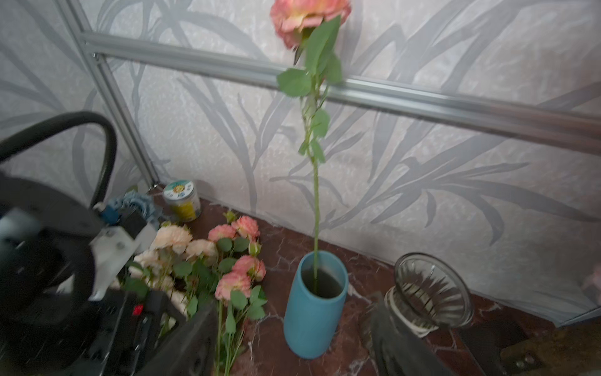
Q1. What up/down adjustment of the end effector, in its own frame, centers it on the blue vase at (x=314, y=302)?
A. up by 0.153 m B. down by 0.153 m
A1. B

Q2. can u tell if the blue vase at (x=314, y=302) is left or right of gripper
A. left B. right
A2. B

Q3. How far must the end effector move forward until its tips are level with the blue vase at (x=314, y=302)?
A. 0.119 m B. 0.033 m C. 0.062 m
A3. A

